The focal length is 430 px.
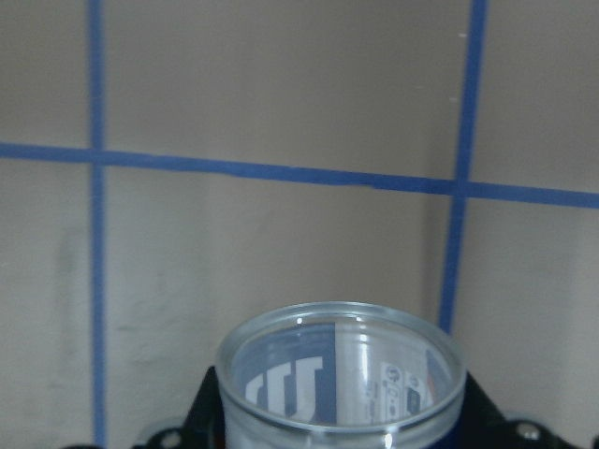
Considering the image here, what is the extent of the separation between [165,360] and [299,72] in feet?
0.71

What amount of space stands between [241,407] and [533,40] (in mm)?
265

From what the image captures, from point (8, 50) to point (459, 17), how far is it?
0.28 m

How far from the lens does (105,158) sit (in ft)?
0.94

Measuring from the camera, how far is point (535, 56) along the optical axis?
26.2 centimetres

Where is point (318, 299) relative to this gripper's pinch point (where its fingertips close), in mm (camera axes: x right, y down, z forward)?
(0, -8, 133)

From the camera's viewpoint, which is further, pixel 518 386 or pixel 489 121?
pixel 518 386

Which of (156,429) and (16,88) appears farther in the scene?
(156,429)

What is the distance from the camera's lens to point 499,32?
0.26 m

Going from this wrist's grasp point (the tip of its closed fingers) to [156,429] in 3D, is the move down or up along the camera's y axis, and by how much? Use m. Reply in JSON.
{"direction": "down", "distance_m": 0.090}

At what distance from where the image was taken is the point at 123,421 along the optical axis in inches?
12.39

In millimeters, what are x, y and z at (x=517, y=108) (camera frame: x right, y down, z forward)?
(134, -73, 268)

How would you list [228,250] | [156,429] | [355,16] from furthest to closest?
[156,429], [228,250], [355,16]

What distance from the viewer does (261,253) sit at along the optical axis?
29.0cm

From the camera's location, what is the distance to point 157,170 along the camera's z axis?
11.21 inches

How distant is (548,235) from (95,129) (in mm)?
301

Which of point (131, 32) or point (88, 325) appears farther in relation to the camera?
point (88, 325)

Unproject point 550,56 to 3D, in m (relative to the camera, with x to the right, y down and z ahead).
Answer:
(0.151, -0.103, 0.262)

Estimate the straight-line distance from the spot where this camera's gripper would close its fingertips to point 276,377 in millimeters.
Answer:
24

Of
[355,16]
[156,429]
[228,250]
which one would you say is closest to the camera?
[355,16]

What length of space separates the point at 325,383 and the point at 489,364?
0.17m

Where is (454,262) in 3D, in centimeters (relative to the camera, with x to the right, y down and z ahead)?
(10.1, 2.4, 28.5)

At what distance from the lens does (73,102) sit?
0.28 metres

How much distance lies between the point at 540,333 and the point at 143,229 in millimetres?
274

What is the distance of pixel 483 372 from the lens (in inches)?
11.64

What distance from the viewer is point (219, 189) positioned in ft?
0.93

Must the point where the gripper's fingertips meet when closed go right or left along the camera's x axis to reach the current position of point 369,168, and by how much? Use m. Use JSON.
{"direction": "right", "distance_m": 0.032}
